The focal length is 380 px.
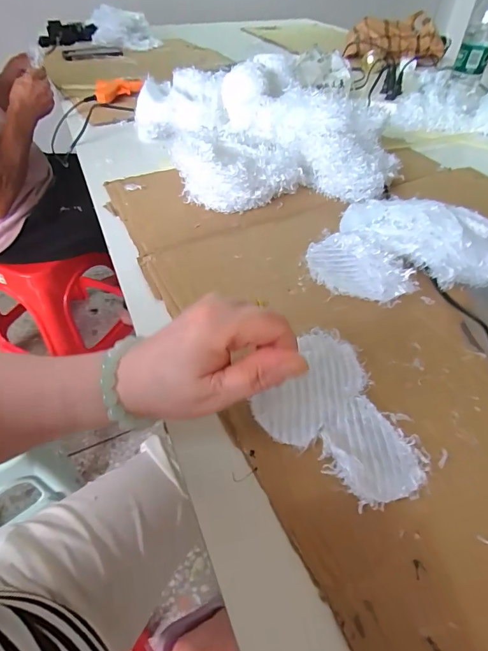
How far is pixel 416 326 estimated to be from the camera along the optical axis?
35.6 cm

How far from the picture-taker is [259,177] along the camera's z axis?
19.02 inches

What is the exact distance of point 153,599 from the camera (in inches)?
17.60

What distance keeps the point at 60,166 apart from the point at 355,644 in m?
1.111

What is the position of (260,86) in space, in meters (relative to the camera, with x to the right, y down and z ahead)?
(0.031, -0.438, 0.653)

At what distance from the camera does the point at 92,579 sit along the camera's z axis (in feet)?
1.288

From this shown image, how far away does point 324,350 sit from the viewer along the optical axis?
0.317 m

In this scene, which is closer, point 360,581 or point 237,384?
point 237,384

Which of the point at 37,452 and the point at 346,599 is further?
the point at 37,452

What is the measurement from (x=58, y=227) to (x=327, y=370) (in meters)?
0.854

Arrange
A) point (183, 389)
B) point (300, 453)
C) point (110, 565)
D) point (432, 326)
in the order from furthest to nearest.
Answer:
point (110, 565)
point (432, 326)
point (300, 453)
point (183, 389)

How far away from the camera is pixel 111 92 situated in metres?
0.800

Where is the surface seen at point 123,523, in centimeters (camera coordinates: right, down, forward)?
(-13.1, 21.1, 42.6)

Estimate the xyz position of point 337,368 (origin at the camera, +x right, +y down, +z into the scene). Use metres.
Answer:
(0.075, 0.032, 0.305)

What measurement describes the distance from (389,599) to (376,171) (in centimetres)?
47.0

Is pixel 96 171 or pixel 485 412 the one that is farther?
pixel 96 171

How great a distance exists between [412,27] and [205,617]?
1.670m

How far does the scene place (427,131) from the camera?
0.727 meters

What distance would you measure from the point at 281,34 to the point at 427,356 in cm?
182.1

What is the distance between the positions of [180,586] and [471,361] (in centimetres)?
84.5

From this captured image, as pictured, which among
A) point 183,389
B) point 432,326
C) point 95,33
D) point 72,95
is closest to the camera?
point 183,389

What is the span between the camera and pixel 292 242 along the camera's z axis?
440mm

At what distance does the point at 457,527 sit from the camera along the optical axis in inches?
9.71
